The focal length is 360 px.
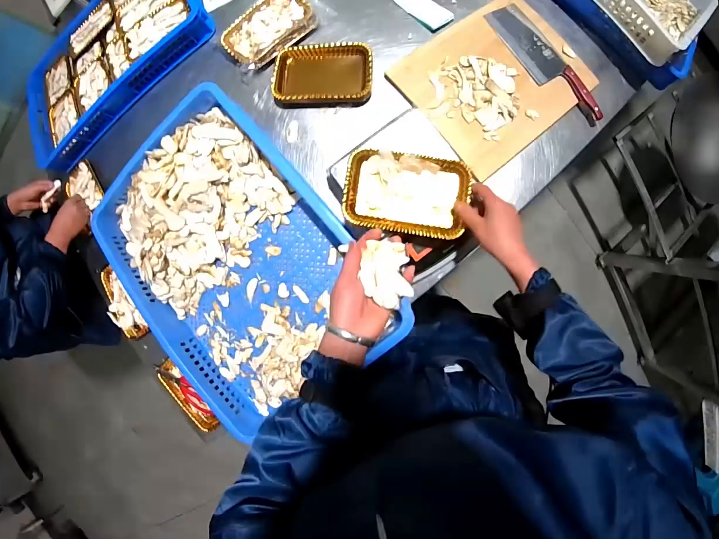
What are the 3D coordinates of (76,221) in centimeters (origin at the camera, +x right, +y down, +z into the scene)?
(-62.1, -9.7, 60.7)

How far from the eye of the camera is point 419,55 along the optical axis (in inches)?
23.45

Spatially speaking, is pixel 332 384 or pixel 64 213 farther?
pixel 64 213

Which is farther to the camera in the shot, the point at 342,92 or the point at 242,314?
the point at 242,314

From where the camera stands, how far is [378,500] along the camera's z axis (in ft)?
0.709

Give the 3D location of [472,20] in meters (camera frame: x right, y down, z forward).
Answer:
(0.239, -0.496, 0.573)

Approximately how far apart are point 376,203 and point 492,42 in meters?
0.421

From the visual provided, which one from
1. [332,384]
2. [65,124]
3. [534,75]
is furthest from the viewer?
[65,124]

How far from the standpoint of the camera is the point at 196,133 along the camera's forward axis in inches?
23.55

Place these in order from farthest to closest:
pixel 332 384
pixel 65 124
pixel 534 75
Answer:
pixel 65 124 → pixel 534 75 → pixel 332 384

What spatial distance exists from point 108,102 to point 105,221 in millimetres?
288

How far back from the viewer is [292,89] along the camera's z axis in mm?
613

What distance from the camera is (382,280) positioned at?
1.407 feet

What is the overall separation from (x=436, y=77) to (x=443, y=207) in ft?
0.879

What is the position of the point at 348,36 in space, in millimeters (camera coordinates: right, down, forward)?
(-15, -474, 622)

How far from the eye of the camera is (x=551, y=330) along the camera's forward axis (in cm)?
38.1

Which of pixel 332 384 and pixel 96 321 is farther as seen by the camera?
pixel 96 321

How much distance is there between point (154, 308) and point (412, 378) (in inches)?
20.02

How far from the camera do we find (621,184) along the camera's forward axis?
1.208 meters

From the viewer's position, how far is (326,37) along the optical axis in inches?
24.55

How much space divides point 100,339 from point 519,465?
0.875m

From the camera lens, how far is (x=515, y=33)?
0.560 metres

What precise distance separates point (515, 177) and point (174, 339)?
719mm
